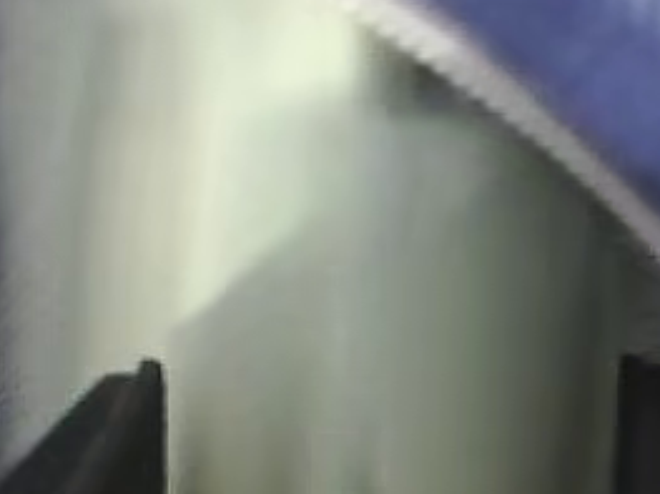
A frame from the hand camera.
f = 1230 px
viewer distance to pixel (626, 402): 4.4 in.
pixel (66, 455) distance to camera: 3.9 in.
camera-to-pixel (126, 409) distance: 4.2 in.
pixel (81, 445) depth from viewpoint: 4.0 in.
